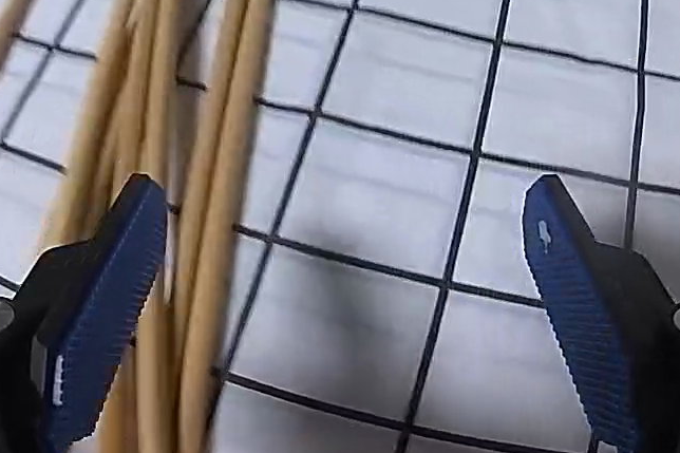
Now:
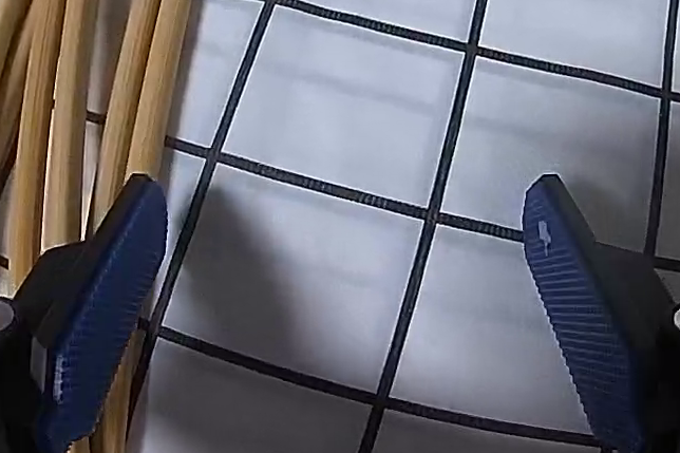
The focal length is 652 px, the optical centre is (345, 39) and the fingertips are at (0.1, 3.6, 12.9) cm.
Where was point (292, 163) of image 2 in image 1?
[336, 245]
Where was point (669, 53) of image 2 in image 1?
[636, 152]
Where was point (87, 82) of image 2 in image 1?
[166, 178]
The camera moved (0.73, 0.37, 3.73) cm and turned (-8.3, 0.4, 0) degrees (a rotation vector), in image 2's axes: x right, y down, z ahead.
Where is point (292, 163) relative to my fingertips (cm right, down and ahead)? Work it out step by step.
Match in image 1: (336, 245)
Lens distortion: small
Corrected for the turn = (336, 245) rotated by (8.3, -0.4, 0) degrees = (332, 145)
Shift in x = 332 − 292 = 40 px
Pixels from centre = 332 − 345 = -13 px
Depth = (focal length × move right − pixels from centre × move ahead) ÷ shift = (652 × 0.73 − (-13) × 3.73) ÷ 40 = (475.96 − (-48.49)) ÷ 40 = 524.45 ÷ 40 = 13.1 cm
Right of the camera = (x − centre x) × depth ÷ focal length = (292 − 345) × 13.1 ÷ 652 = -1.1 cm
Down from the camera = (y − centre y) × depth ÷ focal length = (163 − 39) × 13.1 ÷ 652 = 2.5 cm
From the fingertips = (right, down, depth) − fingertips = (-1.1, 2.5, 13.1) − (0.1, 3.6, 12.9) = (-1.2, -1.1, 0.2) cm
If I closed now, would that point be between the fingertips? maybe
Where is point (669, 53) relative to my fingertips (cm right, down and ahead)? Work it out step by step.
Match in image 1: (636, 152)
Lens distortion: large, but it has little effect on this depth
Corrected for the turn = (636, 152) rotated by (8.3, -0.4, 0) degrees = (626, 56)
Shift in x = 626 − 669 = -43 px
Pixels from centre = 626 − 345 = 281 px
Depth = (focal length × move right − pixels from centre × move ahead) ÷ shift = (652 × 0.73 − 281 × 3.73) ÷ (-43) = (475.96 − 1048.13) ÷ (-43) = -572.17 ÷ (-43) = 13.3 cm
Right of the camera ≈ 7.3 cm
Down from the camera ≈ 0.3 cm
From the fingertips = (right, down, depth) − fingertips = (7.3, 0.3, 13.3) − (0.1, 3.6, 12.9) = (7.2, -3.3, 0.4) cm
If I closed now, would that point be between the fingertips? no
